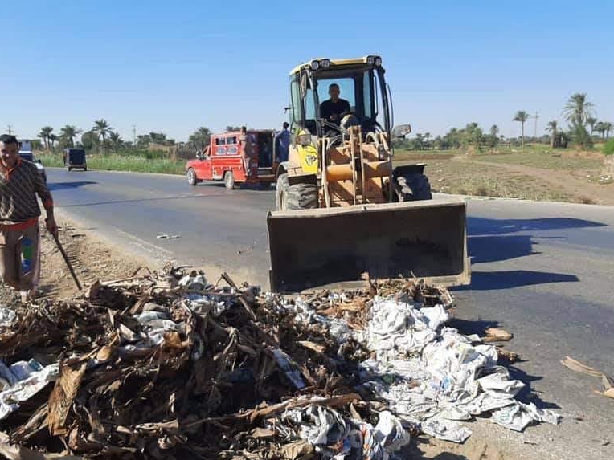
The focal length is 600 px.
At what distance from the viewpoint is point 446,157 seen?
5825 cm

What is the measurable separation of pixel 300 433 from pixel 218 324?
107cm

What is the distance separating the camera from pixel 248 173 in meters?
24.4

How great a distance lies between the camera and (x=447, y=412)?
407cm

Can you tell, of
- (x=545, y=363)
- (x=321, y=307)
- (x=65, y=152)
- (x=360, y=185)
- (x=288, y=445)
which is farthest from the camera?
(x=65, y=152)

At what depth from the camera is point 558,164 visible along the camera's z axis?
136ft

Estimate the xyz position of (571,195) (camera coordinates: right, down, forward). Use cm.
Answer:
(870, -113, 2019)

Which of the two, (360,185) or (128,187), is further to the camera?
(128,187)

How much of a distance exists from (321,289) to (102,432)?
3.75 m

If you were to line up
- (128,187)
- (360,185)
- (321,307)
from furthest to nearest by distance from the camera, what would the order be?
(128,187), (360,185), (321,307)

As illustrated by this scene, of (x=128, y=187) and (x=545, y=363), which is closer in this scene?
(x=545, y=363)

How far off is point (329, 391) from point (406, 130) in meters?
6.42

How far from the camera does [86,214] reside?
16.9 metres

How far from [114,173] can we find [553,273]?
43.2m

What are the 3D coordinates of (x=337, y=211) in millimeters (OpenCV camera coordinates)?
(360, -215, 7040)

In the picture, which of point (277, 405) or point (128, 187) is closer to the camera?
point (277, 405)

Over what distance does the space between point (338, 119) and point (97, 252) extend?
16.1 ft

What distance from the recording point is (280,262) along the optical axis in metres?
7.03

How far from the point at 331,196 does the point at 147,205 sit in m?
11.9

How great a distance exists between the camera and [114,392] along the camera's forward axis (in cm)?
353

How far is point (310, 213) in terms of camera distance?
22.9 ft

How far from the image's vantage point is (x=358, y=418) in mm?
3665

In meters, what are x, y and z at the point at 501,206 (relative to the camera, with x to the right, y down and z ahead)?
(5.16, -0.61, 16.16)
